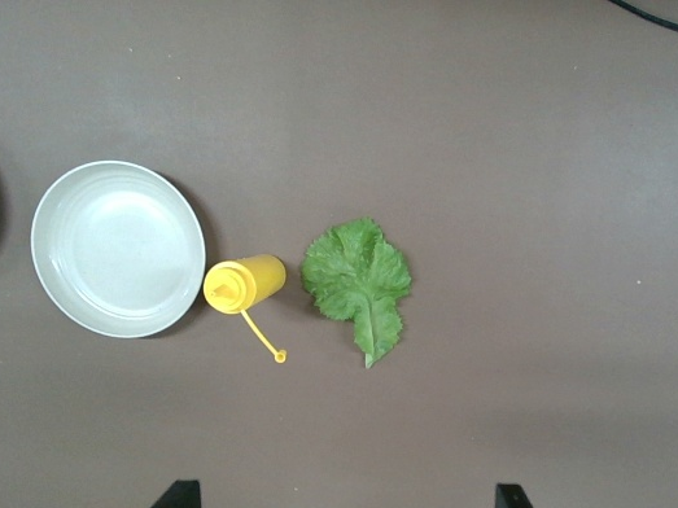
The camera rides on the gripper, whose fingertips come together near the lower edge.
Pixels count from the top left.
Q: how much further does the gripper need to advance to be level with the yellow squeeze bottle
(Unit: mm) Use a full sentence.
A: Counting only the direction the gripper points, the yellow squeeze bottle is ahead of the jaw tips by 279 millimeters.
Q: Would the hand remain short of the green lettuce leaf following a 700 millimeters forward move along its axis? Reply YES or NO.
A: NO
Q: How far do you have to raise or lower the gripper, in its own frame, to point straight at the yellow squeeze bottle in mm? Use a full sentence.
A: On the wrist cam picture, the yellow squeeze bottle is away from where the fingers aim, vertically, by 53 millimeters up.
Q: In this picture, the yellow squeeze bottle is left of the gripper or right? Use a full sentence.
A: To reach the yellow squeeze bottle, the hand has to go left.
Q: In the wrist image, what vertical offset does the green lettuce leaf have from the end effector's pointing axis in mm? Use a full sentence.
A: Measured in the wrist cam image, the green lettuce leaf's vertical distance from the end effector's aim line is 55 millimeters up.
